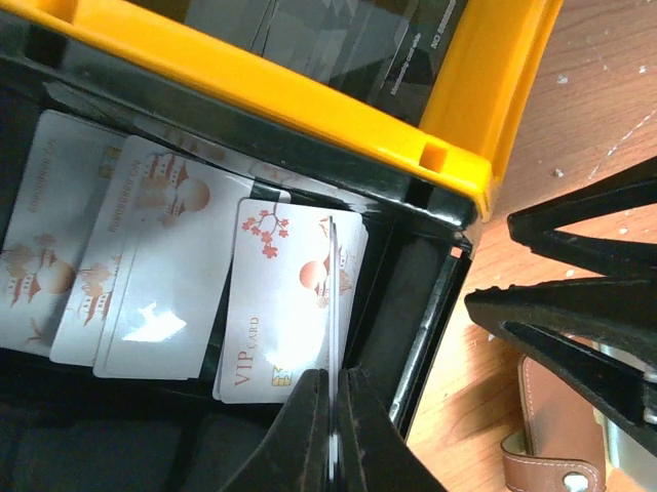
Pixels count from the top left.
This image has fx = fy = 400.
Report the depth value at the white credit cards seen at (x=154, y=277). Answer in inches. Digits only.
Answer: 6.0
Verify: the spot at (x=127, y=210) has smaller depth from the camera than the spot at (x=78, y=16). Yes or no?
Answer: No
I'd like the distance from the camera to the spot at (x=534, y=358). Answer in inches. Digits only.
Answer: 5.8
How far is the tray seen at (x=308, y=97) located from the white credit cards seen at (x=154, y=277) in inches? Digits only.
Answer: 3.8
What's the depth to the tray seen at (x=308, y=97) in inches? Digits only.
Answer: 3.6
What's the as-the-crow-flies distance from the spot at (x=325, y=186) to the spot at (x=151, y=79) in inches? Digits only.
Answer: 1.8
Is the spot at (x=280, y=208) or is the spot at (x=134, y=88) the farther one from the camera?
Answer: spot at (x=280, y=208)
